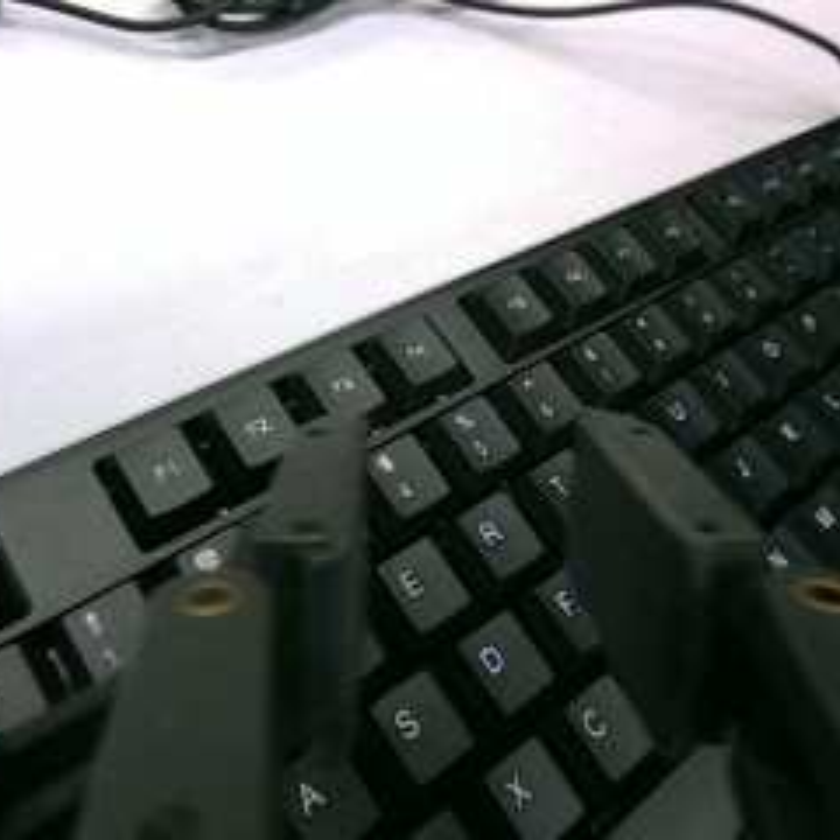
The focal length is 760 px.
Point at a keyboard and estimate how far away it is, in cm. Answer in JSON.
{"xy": [838, 309], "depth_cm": 19.8}
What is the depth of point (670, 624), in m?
0.07
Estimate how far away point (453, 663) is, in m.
0.13
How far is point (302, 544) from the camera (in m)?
0.07
